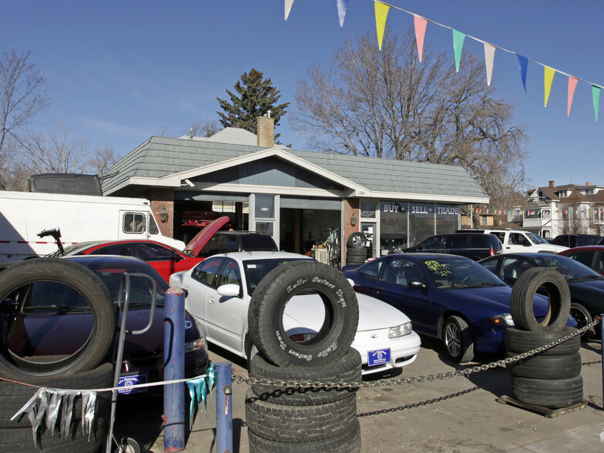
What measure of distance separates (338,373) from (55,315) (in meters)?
3.07

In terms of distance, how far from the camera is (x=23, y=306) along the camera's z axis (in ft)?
15.9

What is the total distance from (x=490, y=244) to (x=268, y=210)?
775 centimetres

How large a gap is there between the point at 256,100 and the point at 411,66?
24.3 m

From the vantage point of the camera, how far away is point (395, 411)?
4800 mm

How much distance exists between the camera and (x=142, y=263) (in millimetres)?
6188

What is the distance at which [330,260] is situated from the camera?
19244mm

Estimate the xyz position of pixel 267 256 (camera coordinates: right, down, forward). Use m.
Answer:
(-0.47, 0.42, 6.66)

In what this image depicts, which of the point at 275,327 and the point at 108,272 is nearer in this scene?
the point at 275,327

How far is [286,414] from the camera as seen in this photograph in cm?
310

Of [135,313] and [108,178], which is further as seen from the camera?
[108,178]

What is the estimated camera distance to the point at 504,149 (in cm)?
3472

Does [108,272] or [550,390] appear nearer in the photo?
[550,390]

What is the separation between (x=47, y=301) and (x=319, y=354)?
3245 millimetres

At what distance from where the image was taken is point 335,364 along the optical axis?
129 inches

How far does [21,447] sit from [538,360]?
14.2ft

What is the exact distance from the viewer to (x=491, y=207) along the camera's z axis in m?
36.8

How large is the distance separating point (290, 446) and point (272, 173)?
14.4 metres

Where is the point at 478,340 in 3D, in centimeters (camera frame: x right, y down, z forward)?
(229, 148, 635)

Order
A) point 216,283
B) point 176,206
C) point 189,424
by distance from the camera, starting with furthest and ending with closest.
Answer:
1. point 176,206
2. point 216,283
3. point 189,424

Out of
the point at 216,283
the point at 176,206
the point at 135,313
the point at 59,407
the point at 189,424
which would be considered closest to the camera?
the point at 59,407

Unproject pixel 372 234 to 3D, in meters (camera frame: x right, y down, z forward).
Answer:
(2.84, 0.33, 19.62)

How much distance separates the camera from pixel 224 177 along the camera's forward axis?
16.1m
